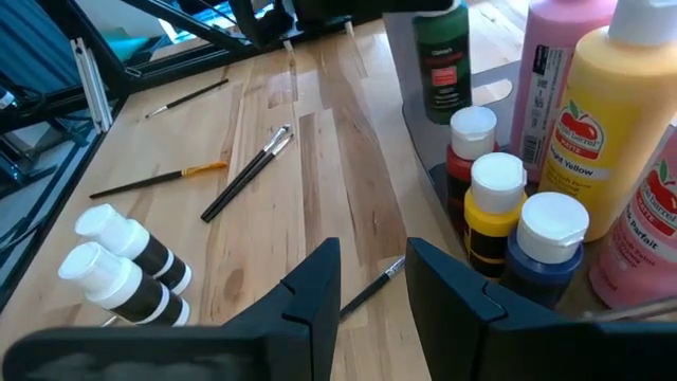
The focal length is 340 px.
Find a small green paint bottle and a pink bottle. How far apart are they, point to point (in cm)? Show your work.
Small green paint bottle: pixel (440, 26), depth ≈ 19.6 cm
Pink bottle: pixel (561, 19), depth ≈ 19.1 cm
Difference across the image ≈ 6.7 cm
Depth difference = 19.6 - 19.1 = 0.5 cm
Total distance = √(difference across the image² + depth difference²) = √(6.7² + 0.5²) = 6.7 cm
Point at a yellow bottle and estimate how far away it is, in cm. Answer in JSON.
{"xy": [619, 98], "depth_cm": 15.8}
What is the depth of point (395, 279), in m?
0.26
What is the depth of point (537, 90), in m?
0.23
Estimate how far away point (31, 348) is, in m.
0.03
